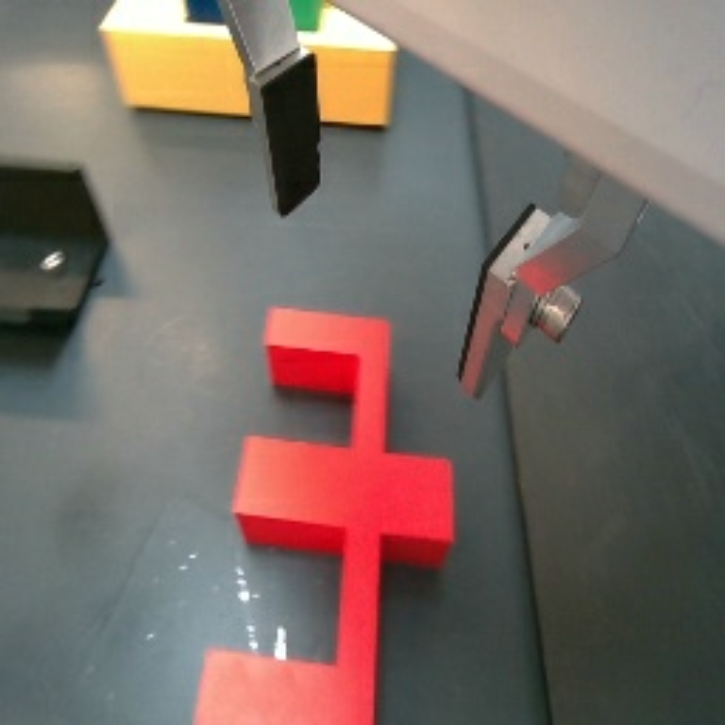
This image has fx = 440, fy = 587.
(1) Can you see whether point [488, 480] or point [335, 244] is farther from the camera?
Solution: Point [335, 244].
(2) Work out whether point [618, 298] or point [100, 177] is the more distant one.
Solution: Point [100, 177].
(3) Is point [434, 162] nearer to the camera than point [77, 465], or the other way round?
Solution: Point [77, 465].
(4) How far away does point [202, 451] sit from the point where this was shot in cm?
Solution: 24.6cm.
